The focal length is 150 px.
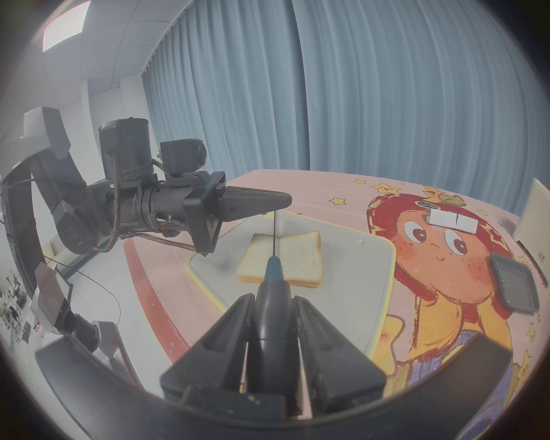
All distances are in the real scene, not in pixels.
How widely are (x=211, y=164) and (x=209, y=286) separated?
6.194 ft

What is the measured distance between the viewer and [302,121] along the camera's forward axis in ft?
2.903

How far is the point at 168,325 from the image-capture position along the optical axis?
12.3 cm

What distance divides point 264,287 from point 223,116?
5.387 ft

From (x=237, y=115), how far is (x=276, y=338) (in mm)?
1530

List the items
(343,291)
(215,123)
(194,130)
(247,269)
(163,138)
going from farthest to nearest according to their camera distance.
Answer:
(163,138) → (194,130) → (215,123) → (247,269) → (343,291)

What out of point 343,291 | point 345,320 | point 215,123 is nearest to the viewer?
point 345,320

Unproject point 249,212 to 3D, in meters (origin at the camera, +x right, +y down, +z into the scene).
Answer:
(-0.026, -0.008, 0.148)

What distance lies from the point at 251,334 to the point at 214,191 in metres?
0.117

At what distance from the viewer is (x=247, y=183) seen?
50.2 cm

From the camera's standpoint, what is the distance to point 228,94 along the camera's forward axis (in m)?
1.062

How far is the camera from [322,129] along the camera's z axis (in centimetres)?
84.2

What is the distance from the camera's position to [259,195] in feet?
0.481

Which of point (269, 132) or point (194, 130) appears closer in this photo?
point (269, 132)

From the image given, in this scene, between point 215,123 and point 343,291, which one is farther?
point 215,123

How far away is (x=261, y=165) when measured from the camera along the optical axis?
130.3cm

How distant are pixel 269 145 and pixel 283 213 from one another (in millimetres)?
1050

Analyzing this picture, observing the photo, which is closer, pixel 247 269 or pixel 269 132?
pixel 247 269

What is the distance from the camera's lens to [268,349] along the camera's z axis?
56 mm

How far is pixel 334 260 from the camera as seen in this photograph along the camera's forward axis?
17.5cm

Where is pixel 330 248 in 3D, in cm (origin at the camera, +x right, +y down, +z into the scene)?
(7.5, 3.9, 19.3)

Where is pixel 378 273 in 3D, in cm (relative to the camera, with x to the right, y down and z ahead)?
(12.0, 6.2, 14.5)

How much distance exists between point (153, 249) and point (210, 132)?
1.639 meters
